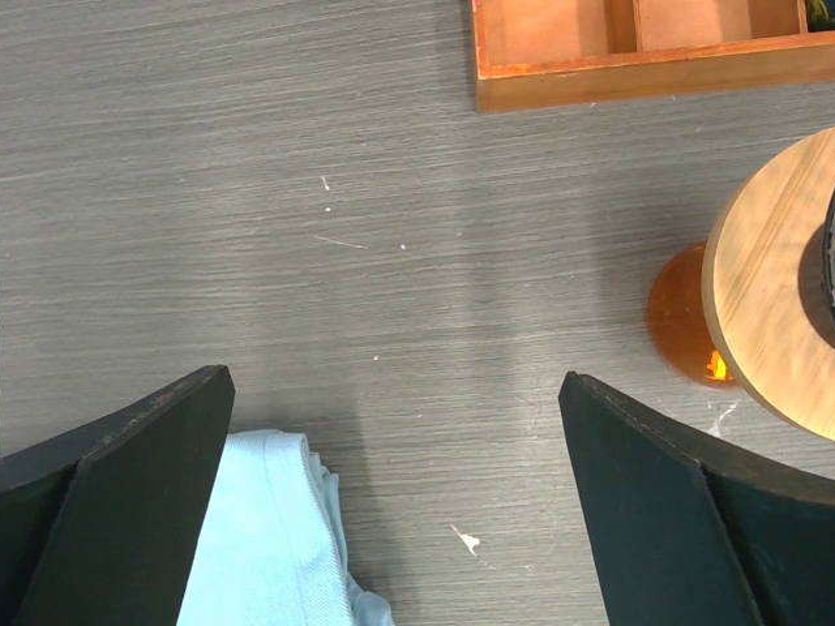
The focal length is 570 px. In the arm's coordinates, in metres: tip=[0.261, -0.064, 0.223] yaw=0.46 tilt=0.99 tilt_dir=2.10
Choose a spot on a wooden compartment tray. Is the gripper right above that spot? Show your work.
Wooden compartment tray: at (599, 39)
Spot straight below the gripper: (430, 381)
Gap right in the image: about 0.107 m
Gap up in the image: about 0.214 m
Image right, in the arm's axes = (cos(yaw), sin(yaw)) = (cos(0.46), sin(0.46)) = (0.896, 0.444)
Image up, in the arm's axes = (-sin(yaw), cos(yaw)) = (-0.444, 0.896)
Move = gap right * image right + gap up * image up = 0.107 * (0.896, 0.444) + 0.214 * (-0.444, 0.896) = (0.001, 0.239) m
New position = tip + move = (0.261, -0.064) + (0.001, 0.239) = (0.262, 0.175) m
Distance to move = sqrt(0.001^2 + 0.239^2) = 0.239 m
Lined up (within 0.02 m)? 0.239 >= 0.02, so no
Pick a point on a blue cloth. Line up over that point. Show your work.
Blue cloth: at (269, 570)
Spot straight below the gripper: (430, 381)
Gap right in the image: about -0.085 m
Gap up in the image: about -0.102 m
Image right, in the arm's axes = (cos(yaw), sin(yaw)) = (cos(0.46), sin(0.46)) = (0.896, 0.444)
Image up, in the arm's axes = (-sin(yaw), cos(yaw)) = (-0.444, 0.896)
Move = gap right * image right + gap up * image up = -0.085 * (0.896, 0.444) + (-0.102) * (-0.444, 0.896) = (-0.031, -0.129) m
New position = tip + move = (0.261, -0.064) + (-0.031, -0.129) = (0.230, -0.193) m
Distance to move = sqrt((-0.031)^2 + (-0.129)^2) = 0.133 m
Lined up before the move (within 0.02 m)? 0.133 >= 0.02, so no
